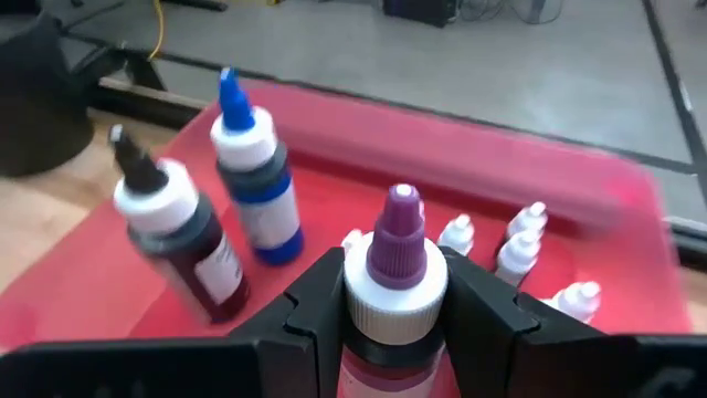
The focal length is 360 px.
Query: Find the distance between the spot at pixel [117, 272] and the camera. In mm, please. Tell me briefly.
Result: 185 millimetres or so.
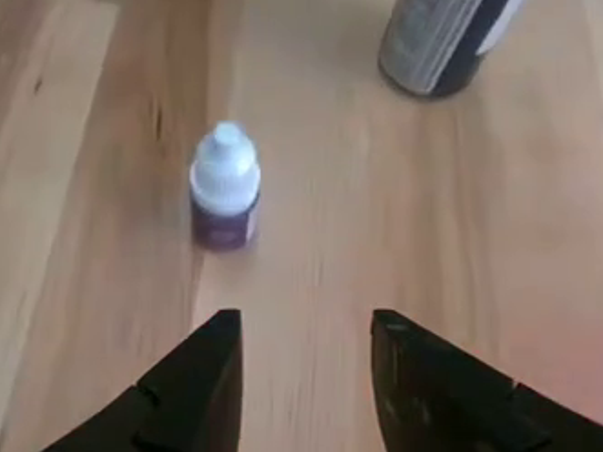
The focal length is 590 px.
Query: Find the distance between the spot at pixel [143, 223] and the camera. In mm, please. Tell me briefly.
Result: 173 millimetres or so.
